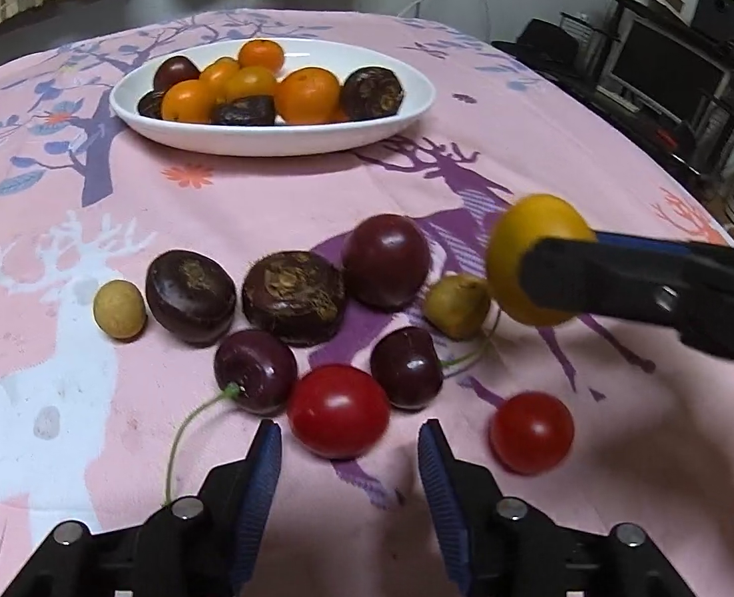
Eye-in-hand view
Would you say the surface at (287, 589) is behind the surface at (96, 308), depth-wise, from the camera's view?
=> No
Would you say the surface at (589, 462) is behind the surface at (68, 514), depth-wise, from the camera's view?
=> Yes
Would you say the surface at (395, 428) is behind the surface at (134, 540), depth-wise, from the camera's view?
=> Yes
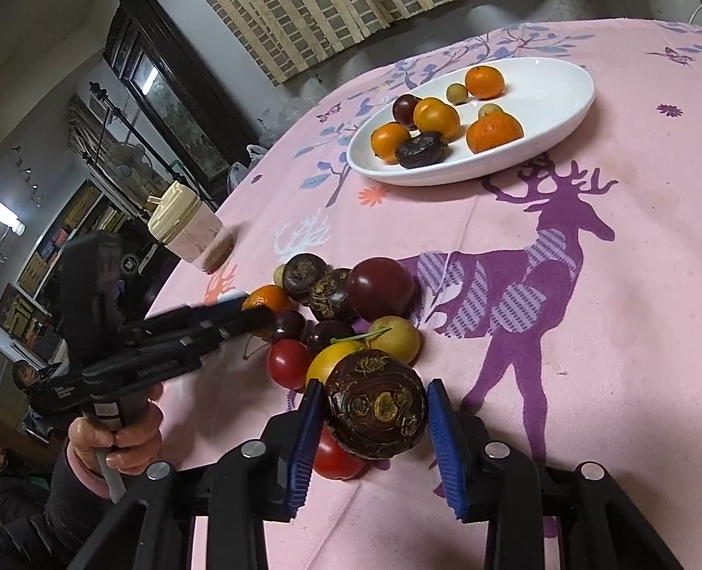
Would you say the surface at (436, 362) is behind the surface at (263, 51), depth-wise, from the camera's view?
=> No
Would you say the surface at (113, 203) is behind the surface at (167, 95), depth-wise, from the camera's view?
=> Yes
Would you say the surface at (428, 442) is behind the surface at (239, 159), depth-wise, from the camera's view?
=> No
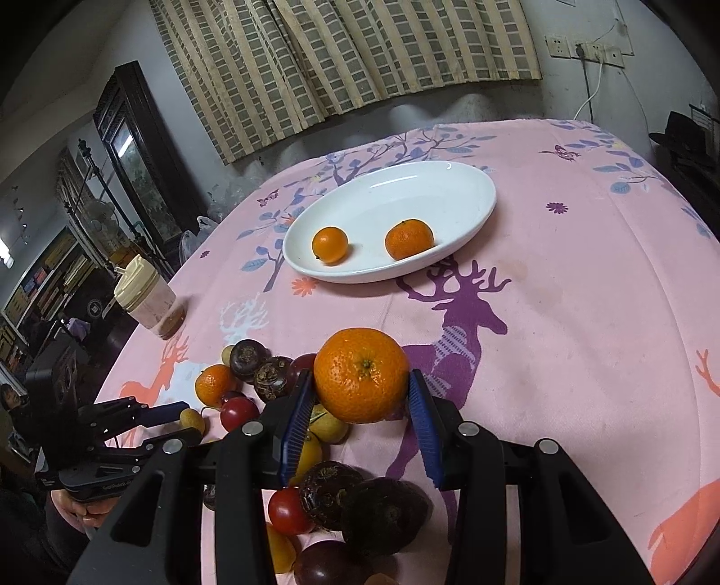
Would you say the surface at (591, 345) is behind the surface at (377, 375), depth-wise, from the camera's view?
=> Yes
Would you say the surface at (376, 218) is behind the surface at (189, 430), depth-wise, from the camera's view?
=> Yes
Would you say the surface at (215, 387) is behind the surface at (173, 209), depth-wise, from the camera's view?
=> No
